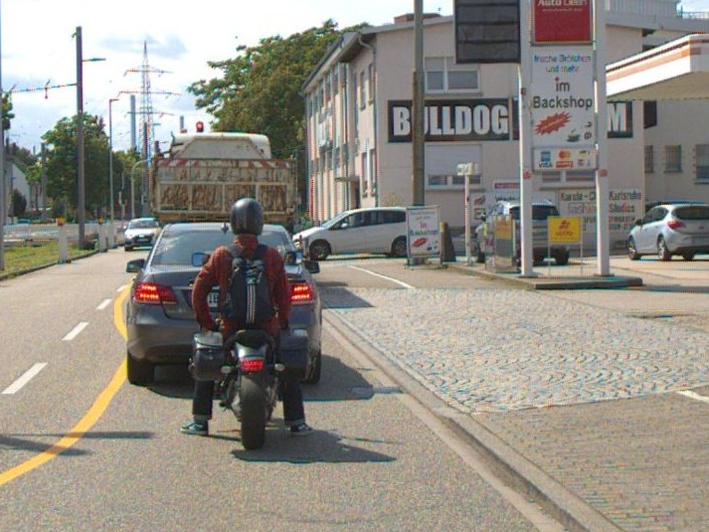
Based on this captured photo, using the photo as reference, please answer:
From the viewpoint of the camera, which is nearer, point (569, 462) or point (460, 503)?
point (460, 503)

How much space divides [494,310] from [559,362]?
26.3 ft

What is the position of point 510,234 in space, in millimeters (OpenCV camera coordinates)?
(3392, -666, 35125)

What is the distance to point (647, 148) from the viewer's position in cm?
6750

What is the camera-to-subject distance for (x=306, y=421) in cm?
1157

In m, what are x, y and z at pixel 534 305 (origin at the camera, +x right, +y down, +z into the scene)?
(2.79, 0.58, 25.02)

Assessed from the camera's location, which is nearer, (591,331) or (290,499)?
(290,499)

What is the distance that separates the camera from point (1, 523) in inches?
324

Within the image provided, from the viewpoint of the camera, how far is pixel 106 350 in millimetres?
18835

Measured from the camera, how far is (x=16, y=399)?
13932mm

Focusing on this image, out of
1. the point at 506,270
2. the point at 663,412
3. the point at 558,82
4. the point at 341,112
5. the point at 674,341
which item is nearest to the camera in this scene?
the point at 663,412

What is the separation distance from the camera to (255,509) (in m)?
8.74

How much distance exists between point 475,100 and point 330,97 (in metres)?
18.9

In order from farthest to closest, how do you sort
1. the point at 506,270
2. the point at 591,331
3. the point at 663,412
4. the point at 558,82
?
the point at 506,270 > the point at 558,82 > the point at 591,331 > the point at 663,412

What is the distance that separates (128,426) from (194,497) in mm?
3268

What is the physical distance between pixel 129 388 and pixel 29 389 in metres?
0.94

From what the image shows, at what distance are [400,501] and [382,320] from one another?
1458cm

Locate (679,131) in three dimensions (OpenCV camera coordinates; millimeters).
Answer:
(13523, -5324, 67337)

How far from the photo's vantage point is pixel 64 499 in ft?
29.3

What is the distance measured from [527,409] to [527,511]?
12.6 feet

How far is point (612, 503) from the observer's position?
8460mm

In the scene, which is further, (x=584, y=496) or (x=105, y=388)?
(x=105, y=388)

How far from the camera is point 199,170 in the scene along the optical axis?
27.8 meters
